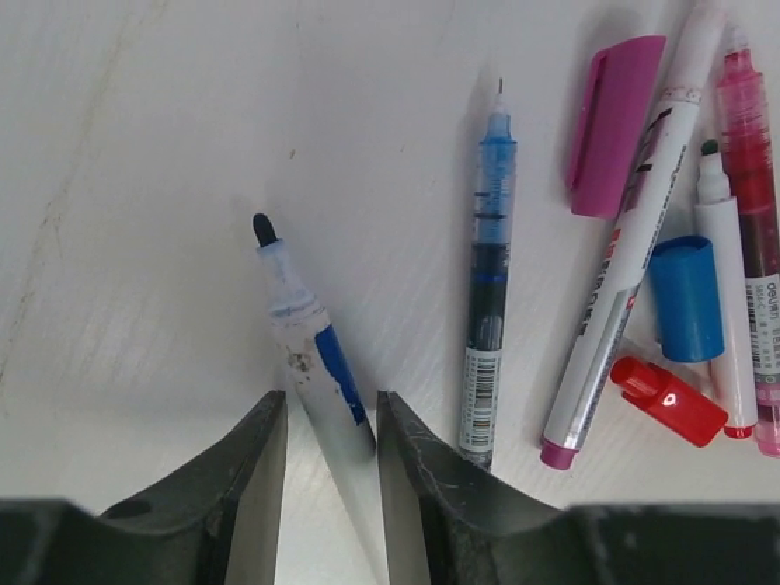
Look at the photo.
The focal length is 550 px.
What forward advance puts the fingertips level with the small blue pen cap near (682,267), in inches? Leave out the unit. 0.8
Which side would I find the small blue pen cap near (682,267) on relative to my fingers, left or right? right
